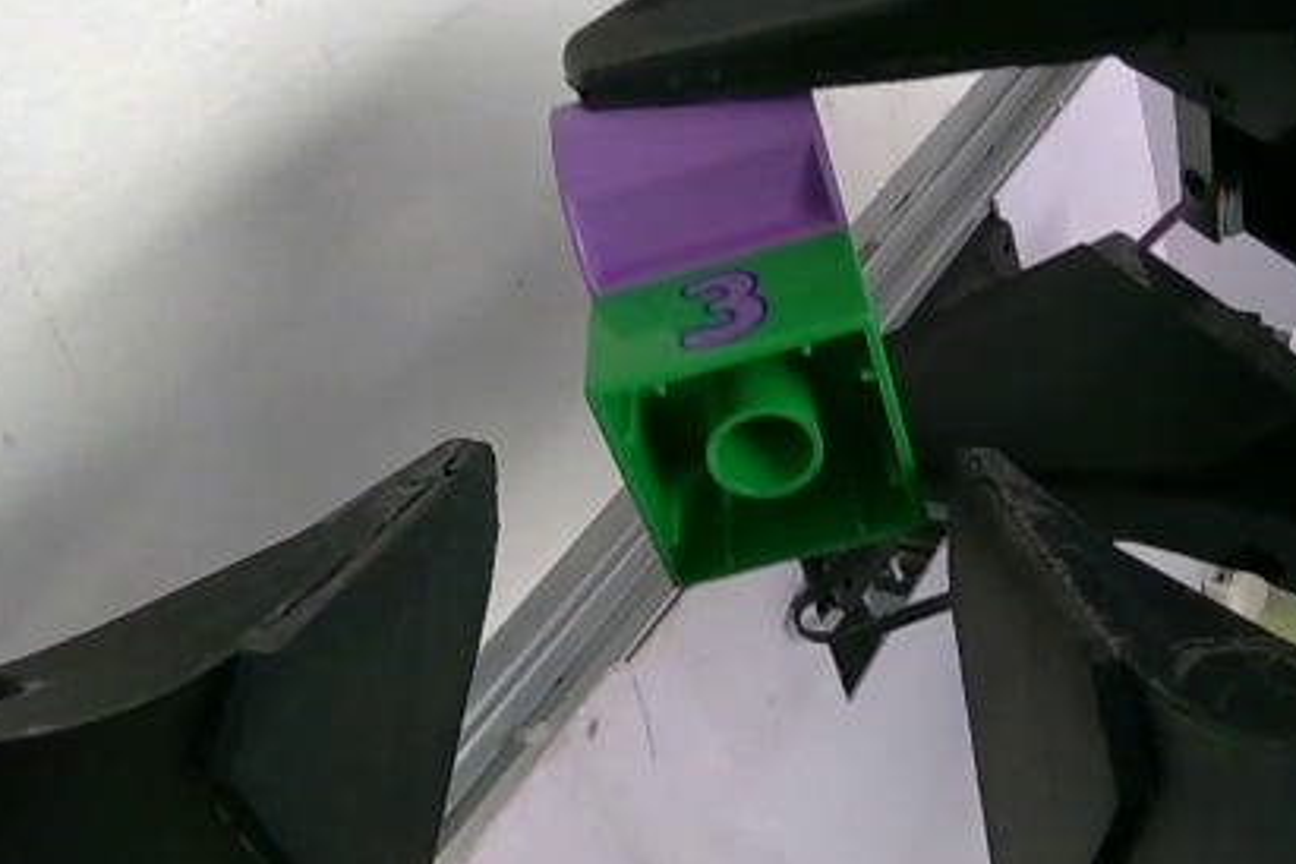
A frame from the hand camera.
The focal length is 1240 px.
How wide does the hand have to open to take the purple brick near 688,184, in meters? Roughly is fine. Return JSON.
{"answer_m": 0.02}
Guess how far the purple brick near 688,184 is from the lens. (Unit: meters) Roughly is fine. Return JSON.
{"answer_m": 0.14}
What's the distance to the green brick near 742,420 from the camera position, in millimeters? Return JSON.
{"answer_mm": 137}
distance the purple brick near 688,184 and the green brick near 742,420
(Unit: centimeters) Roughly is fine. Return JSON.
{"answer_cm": 3}
